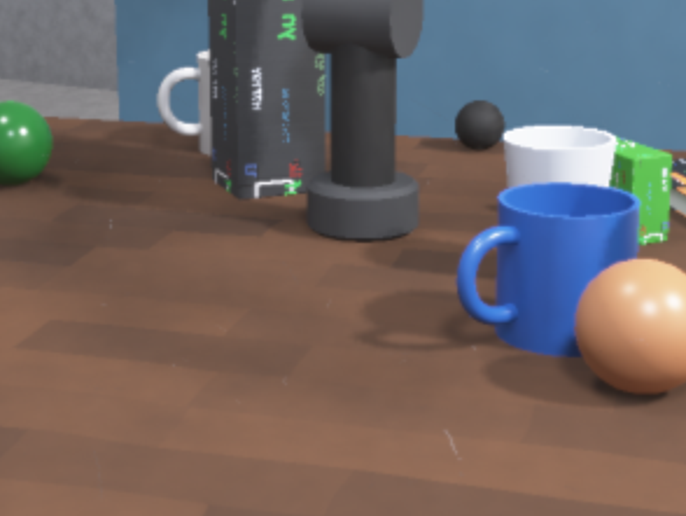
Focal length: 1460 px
Depth to the ball near (479, 124), please. Answer in cm. Digits only.
Answer:
123.6
The point at (239, 36) and the point at (64, 437): distance? Answer in cm. Digits only.
Answer:
45.4
The point at (255, 71) is how far from the camera? Answer in cm. Digits only.
Answer:
107.9
Of the point at (376, 173) and the point at (64, 437), which one is farther from the camera?
Answer:
point at (376, 173)
How much farther away does the point at (463, 122) sit than the point at (341, 127)? Answer in cm. Digits only.
Answer:
25.1
